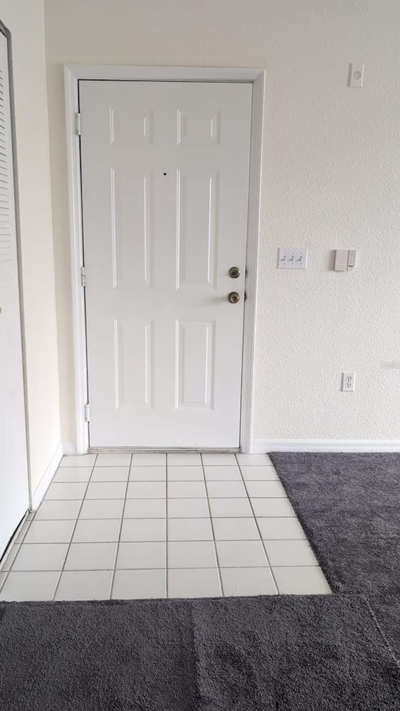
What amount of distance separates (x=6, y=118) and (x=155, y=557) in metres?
1.82

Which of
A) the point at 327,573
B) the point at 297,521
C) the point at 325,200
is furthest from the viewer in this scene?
the point at 325,200

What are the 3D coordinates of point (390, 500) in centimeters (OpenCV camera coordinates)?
(92, 70, 277)

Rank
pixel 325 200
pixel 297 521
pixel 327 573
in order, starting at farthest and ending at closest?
pixel 325 200 > pixel 297 521 > pixel 327 573

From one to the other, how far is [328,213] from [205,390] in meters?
1.16

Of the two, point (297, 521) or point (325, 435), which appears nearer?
point (297, 521)

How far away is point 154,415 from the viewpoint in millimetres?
3242

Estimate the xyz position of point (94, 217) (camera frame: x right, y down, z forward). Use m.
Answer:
(-0.55, -0.72, 3.02)

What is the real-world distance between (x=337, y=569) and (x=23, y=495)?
4.38ft

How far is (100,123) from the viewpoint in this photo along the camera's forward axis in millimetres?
2932

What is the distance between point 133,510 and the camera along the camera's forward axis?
103 inches

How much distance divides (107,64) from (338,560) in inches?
99.9

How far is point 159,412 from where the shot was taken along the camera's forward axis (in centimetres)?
324

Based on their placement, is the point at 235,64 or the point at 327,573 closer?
the point at 327,573

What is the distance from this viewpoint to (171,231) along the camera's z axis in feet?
9.98

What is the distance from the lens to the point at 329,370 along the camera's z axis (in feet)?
10.7

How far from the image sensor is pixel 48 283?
2.93 meters

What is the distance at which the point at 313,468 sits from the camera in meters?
3.10

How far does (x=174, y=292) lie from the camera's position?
10.2 feet

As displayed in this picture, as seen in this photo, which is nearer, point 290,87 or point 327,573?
point 327,573

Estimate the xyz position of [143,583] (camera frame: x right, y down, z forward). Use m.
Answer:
(-0.21, 0.84, 2.10)

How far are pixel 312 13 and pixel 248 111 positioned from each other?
1.82ft

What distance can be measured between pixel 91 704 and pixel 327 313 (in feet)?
7.40
